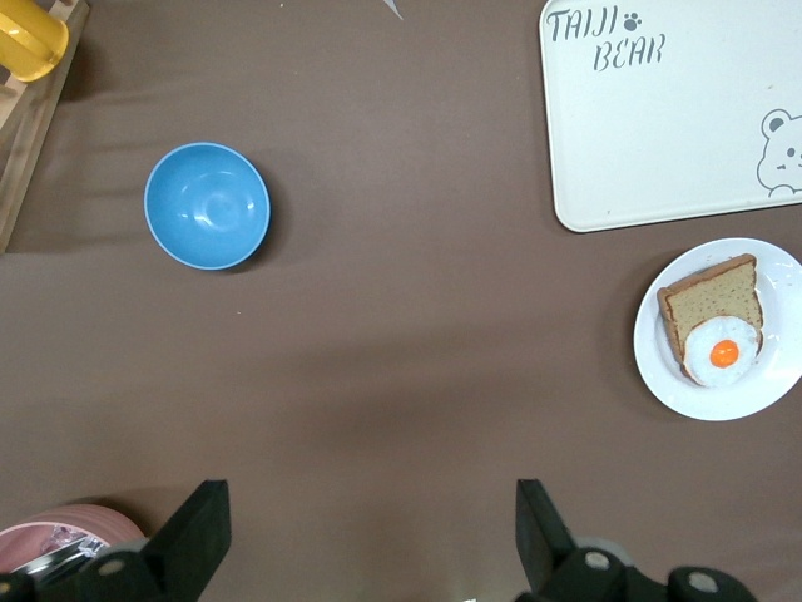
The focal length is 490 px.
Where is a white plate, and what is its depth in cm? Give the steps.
Location: (775, 373)
Edge pixels: (718, 241), (718, 419)
Apparent size = 419 - 241 = 178 px
Real size ≈ 22.4 cm
Distance = focal length × real size / apparent size = 490 × 22.4 / 178 = 61.7 cm
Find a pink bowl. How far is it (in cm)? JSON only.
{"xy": [104, 523], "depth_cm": 57.2}
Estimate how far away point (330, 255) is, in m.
0.58
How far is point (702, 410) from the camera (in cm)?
60.6
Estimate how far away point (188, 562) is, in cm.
12.3
